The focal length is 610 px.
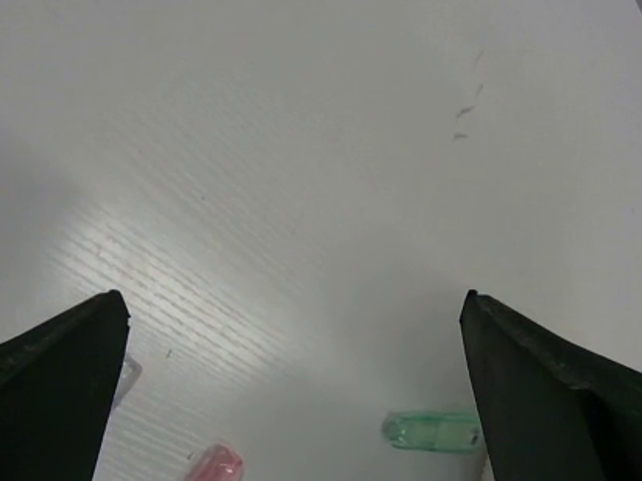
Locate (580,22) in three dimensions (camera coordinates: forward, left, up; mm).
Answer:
(477, -205, 172)

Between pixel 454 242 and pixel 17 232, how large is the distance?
0.888 ft

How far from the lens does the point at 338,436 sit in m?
0.373

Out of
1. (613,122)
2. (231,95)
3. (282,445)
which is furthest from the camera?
(613,122)

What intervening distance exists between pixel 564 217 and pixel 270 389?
286mm

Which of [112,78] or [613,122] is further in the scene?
[613,122]

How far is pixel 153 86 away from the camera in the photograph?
286 millimetres

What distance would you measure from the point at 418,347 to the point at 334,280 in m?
0.087

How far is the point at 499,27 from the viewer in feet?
1.388

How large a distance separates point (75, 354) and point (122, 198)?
0.175 metres

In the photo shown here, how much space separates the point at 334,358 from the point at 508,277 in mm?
164

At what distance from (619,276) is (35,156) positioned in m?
0.488

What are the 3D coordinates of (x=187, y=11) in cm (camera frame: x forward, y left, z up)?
(29.3, 6.5, 11.1)

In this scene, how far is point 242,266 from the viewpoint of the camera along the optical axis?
0.323 m

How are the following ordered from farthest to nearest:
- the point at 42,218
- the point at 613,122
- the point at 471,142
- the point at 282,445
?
the point at 613,122 → the point at 471,142 → the point at 282,445 → the point at 42,218

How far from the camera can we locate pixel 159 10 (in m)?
0.285

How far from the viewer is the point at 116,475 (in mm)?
293

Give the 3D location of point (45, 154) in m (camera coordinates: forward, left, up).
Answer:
(0.262, 0.119, 0.037)

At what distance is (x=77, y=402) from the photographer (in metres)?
0.119

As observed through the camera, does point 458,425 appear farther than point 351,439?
Yes

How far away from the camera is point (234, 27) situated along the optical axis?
12.12 inches

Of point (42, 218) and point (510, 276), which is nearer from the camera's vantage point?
point (42, 218)

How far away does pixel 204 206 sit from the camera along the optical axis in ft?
1.009
